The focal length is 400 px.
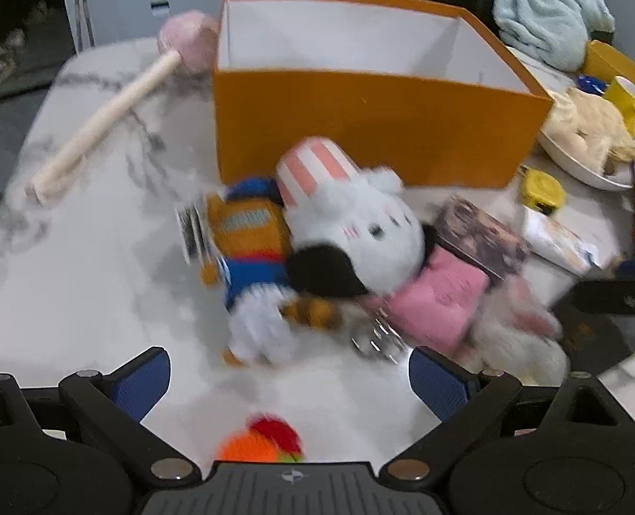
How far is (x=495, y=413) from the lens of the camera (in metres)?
0.078

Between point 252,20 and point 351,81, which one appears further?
point 252,20

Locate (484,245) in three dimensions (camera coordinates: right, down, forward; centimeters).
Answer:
(13.6, -1.0, 31.0)

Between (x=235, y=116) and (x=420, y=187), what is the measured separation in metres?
0.187

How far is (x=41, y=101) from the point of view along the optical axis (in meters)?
1.551

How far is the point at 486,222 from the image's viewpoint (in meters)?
0.325

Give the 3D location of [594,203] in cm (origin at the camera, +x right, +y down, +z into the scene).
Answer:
(34.0, -6.5, 40.5)

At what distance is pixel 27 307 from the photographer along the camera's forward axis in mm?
256

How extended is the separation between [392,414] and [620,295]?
0.160m

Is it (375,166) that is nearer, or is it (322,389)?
(322,389)

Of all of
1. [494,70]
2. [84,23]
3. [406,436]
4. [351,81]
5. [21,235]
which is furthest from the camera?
[84,23]

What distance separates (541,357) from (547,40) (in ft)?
2.271

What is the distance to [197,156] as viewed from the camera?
36.6 cm

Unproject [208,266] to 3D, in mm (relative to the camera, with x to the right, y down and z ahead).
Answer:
(-65, 6, 237)

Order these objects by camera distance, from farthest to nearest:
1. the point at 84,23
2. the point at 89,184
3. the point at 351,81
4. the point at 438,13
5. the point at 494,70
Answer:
the point at 84,23 → the point at 438,13 → the point at 494,70 → the point at 89,184 → the point at 351,81

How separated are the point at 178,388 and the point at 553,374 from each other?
236mm

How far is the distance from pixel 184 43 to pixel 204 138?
13.2 centimetres

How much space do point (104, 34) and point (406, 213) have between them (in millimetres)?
1942

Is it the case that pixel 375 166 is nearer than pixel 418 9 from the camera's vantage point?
Yes

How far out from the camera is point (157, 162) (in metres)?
0.357

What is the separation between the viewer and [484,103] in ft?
0.962

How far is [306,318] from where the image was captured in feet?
0.692

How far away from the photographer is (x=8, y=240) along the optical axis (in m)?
0.288
